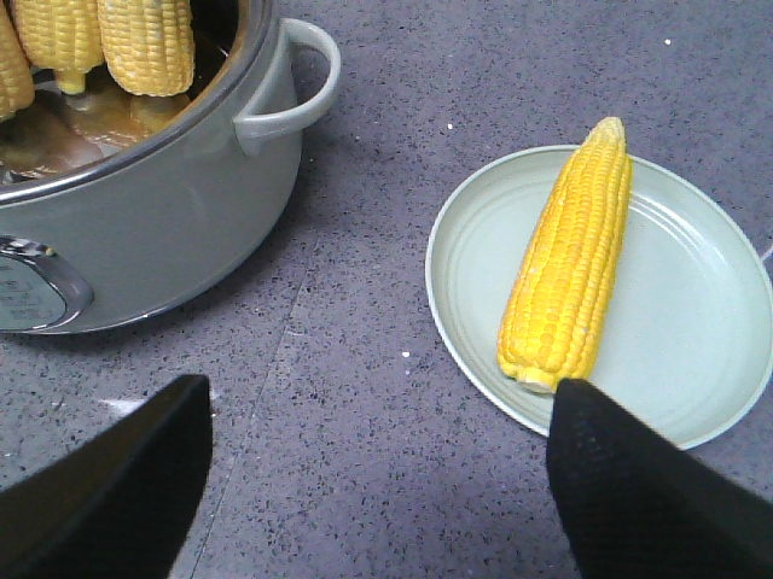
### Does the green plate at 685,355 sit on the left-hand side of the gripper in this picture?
No

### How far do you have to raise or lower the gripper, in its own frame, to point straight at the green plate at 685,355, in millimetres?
97 down

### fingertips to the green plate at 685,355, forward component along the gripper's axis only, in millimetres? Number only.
199

